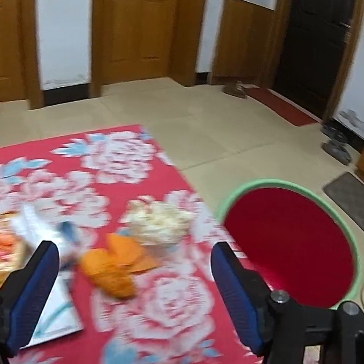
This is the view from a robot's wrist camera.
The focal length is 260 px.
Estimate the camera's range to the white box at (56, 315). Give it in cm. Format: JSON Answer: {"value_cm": 17.0}
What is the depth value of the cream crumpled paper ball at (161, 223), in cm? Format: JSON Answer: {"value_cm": 25.7}
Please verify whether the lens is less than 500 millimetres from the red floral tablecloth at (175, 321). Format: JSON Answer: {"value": true}
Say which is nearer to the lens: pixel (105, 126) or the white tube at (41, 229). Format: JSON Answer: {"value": "white tube at (41, 229)"}
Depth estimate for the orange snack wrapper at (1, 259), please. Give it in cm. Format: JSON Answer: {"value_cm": 19.7}
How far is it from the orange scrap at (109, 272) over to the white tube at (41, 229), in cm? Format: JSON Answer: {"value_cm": 7.4}
